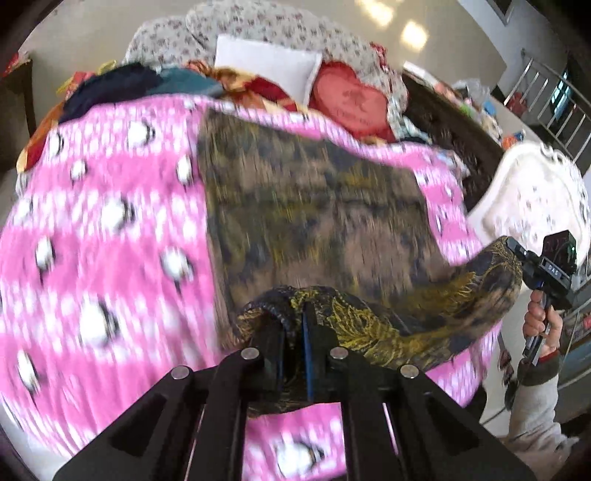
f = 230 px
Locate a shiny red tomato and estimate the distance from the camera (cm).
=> no shiny red tomato in view
Tell me the distance from the camera to the red heart cushion. (Unit: cm) Digits only.
=> 75.3
Locate the white pillow and estimate the distance from the camera (cm).
=> (266, 65), 60.4 centimeters
Where in the image do you see the pink penguin blanket, and how far from the camera (in cm)?
=> (103, 229), 19.9 centimeters
